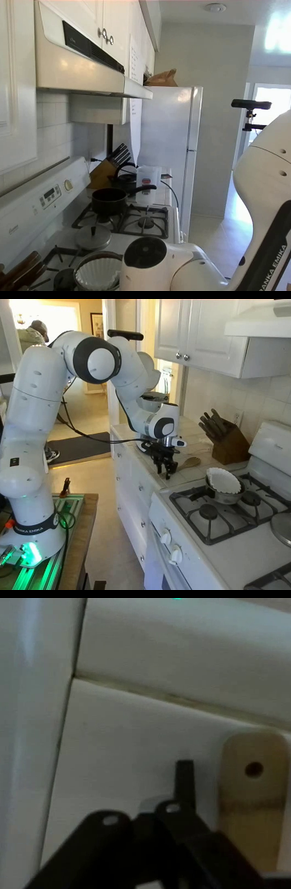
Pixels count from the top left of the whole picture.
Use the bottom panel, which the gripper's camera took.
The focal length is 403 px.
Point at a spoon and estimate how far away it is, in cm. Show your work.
Position in the image: (253, 834)
Edges: (218, 796), (285, 803)
Size in pixels = √((285 - 218)² + (803 - 796)²) = 67 px
Real size ≈ 2.7 cm
Distance = focal length × real size / size in pixels = 403 × 2.7 / 67 = 16.2 cm
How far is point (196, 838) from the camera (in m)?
0.101
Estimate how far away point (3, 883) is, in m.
0.190
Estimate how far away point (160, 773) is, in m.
0.171
